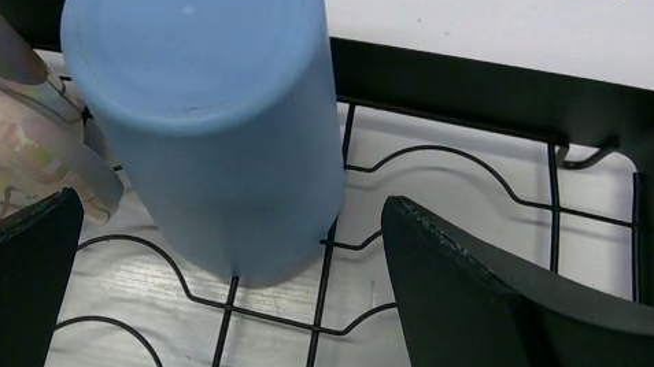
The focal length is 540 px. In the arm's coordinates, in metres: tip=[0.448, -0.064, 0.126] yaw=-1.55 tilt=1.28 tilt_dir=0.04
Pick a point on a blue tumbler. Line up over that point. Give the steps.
Blue tumbler: at (204, 84)
Spot straight below the gripper: (234, 218)
Offset right in the picture ≈ -0.001 m
Offset up in the picture ≈ 0.015 m
Picture right, in the arm's axes = (cos(yaw), sin(yaw)) = (cos(-1.55), sin(-1.55)) = (0.021, -1.000)
Picture up, in the arm's axes = (-sin(yaw), cos(yaw)) = (1.000, 0.021)
Move = offset right × picture right + offset up × picture up = -0.001 × (0.021, -1.000) + 0.015 × (1.000, 0.021) = (0.015, 0.001) m
Target = tip + move = (0.448, -0.064) + (0.015, 0.001) = (0.463, -0.063) m
Distance to move = √(0.015² + 0.001²) = 0.015 m
Lined up before moving (within 0.02 m)? 0.015 < 0.02, so yes
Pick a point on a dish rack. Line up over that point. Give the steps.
Dish rack: at (472, 77)
Spot straight below the gripper: (234, 218)
Offset right in the picture ≈ 0.091 m
Offset up in the picture ≈ 0.068 m
Picture right, in the arm's axes = (cos(yaw), sin(yaw)) = (cos(-1.55), sin(-1.55)) = (0.021, -1.000)
Picture up, in the arm's axes = (-sin(yaw), cos(yaw)) = (1.000, 0.021)
Move = offset right × picture right + offset up × picture up = 0.091 × (0.021, -1.000) + 0.068 × (1.000, 0.021) = (0.070, -0.090) m
Target = tip + move = (0.448, -0.064) + (0.070, -0.090) = (0.518, -0.154) m
Distance to move = √(0.070² + (-0.090)²) = 0.114 m
Lined up before moving (within 0.02 m)? 0.114 ≥ 0.02, so no
